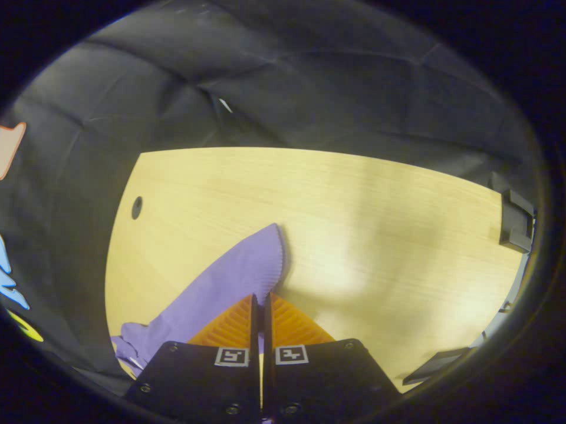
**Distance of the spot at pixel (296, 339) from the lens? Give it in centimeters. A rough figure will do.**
8 centimeters

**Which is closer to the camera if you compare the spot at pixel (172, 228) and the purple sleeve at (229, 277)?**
the purple sleeve at (229, 277)

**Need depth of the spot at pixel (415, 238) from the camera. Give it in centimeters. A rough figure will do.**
13 centimeters

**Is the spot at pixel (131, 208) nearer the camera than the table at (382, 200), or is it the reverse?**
the table at (382, 200)

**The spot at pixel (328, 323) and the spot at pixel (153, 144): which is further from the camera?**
the spot at pixel (153, 144)

